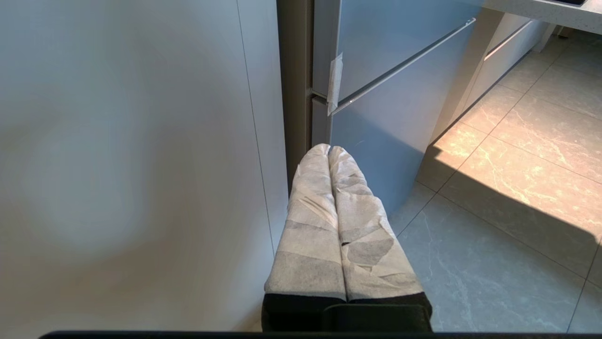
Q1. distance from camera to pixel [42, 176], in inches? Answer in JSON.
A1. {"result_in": 11.7}

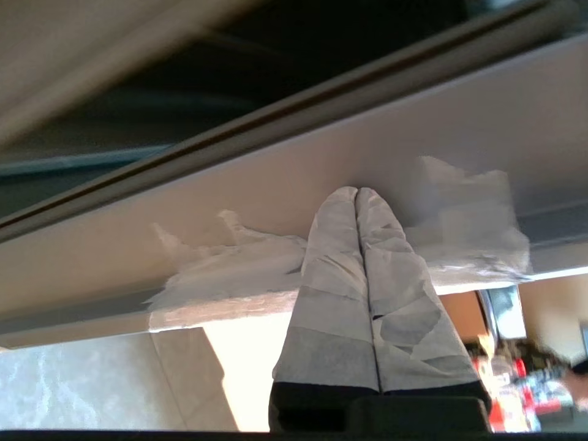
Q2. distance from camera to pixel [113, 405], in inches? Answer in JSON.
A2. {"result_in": 45.5}

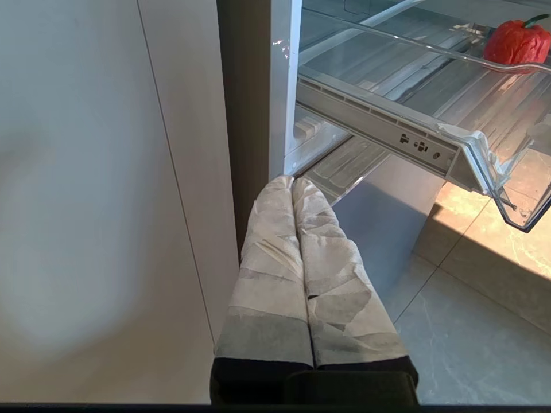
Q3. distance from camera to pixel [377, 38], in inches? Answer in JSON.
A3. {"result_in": 23.1}

